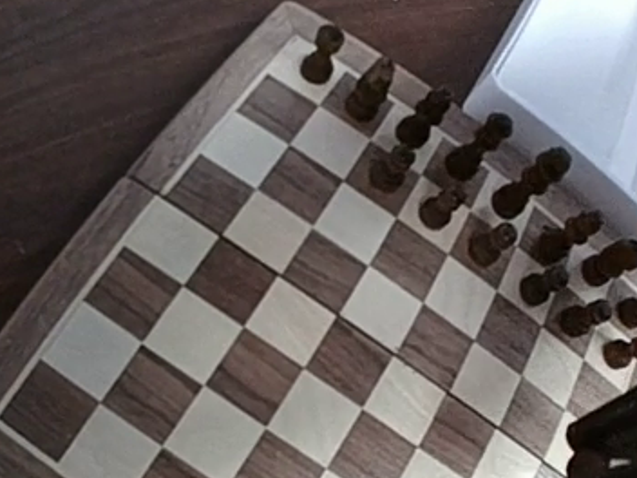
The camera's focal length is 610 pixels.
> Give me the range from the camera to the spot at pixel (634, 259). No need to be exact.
about 0.28 meters
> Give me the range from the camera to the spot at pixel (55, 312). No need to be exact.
about 0.23 meters
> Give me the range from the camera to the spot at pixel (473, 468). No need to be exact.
about 0.26 meters
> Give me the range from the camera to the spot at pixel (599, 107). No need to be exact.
about 0.40 meters
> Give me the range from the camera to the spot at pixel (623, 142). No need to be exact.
about 0.39 meters
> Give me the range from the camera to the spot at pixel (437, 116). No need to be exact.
about 0.28 meters
